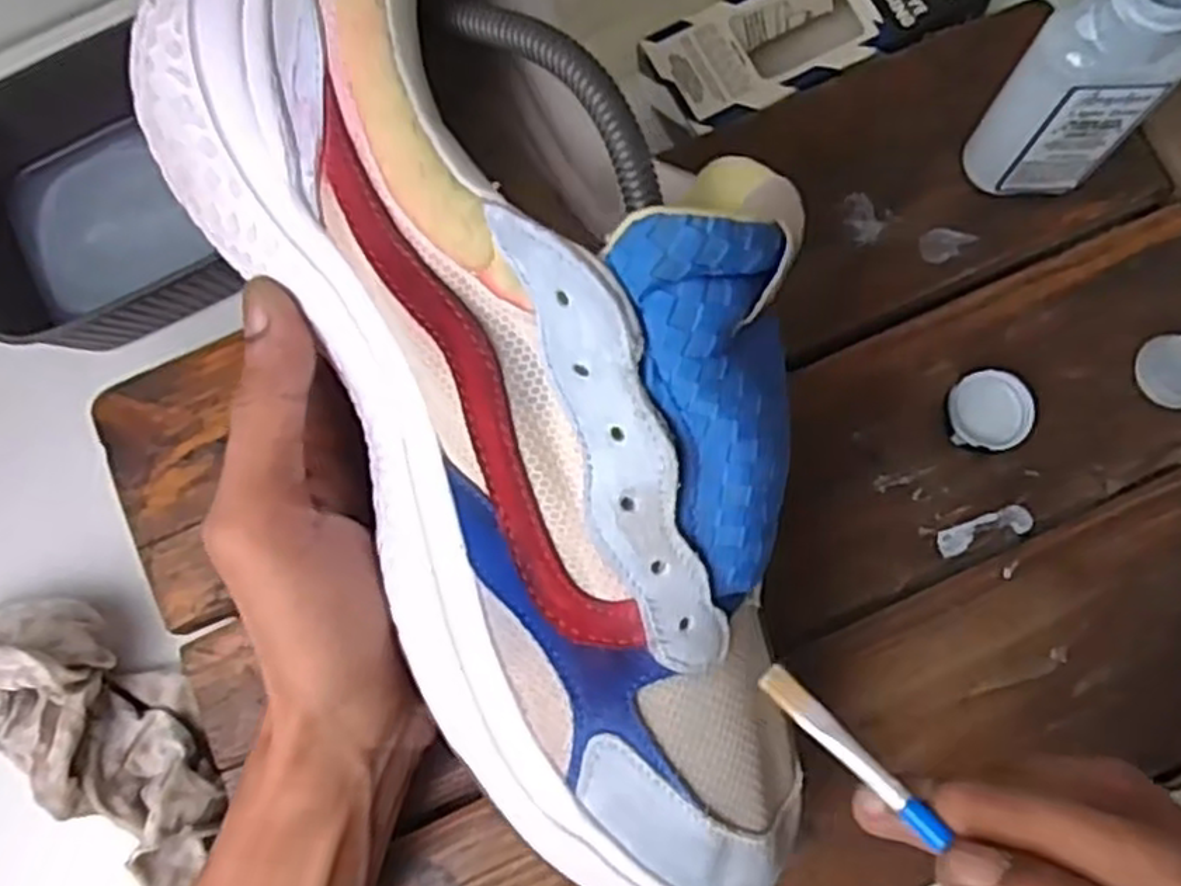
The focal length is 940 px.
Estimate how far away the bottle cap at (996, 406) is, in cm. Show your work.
Edge pixels: (945, 411), (1037, 411)
True size ≈ 3.3 cm
Size in pixels = 1037 - 945 = 92 px
Distance from the camera = focal length · true size / size in pixels = 940 · 3.3 / 92 = 33.7 cm
